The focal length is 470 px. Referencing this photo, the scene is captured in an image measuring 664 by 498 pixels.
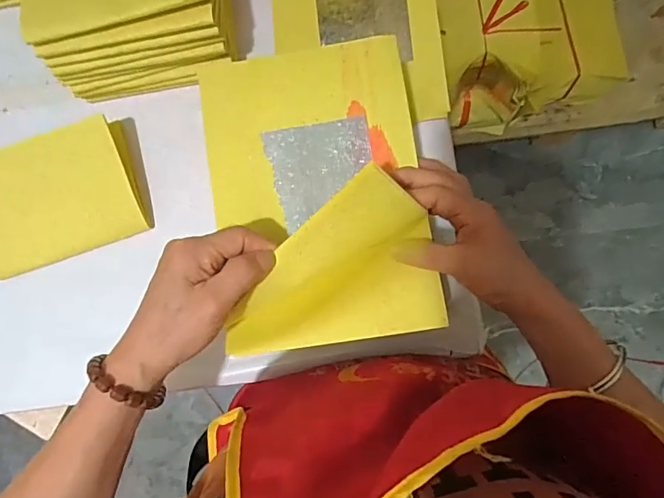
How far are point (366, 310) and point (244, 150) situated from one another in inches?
6.08

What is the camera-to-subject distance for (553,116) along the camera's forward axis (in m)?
1.257

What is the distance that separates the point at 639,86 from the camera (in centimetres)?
129.4

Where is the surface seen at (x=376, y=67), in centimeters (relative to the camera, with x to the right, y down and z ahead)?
(3.4, -14.0, 36.5)

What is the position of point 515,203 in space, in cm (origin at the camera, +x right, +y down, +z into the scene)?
(52.7, -13.0, 137.1)

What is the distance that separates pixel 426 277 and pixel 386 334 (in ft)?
0.165

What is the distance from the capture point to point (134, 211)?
1.445ft

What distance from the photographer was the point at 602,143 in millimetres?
1354

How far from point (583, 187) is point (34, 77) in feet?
4.277

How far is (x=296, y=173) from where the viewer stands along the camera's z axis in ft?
1.193

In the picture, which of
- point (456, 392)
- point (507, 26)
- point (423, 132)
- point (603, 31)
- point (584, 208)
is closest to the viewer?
point (456, 392)

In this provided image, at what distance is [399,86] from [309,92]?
0.069 m

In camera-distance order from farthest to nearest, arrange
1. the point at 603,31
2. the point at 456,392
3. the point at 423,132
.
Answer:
the point at 603,31, the point at 423,132, the point at 456,392

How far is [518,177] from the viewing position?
1.354 m

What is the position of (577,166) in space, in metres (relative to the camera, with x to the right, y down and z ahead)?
(0.703, -0.236, 1.373)

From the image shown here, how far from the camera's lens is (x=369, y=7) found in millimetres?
470

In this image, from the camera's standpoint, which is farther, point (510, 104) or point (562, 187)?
point (562, 187)

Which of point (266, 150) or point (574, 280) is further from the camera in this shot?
point (574, 280)

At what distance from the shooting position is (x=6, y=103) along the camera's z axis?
0.490 metres

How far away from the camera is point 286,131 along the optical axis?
36.7cm

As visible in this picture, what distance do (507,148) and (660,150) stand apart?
41.7cm

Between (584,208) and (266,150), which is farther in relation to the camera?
(584,208)

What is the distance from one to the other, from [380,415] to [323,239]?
0.374 feet
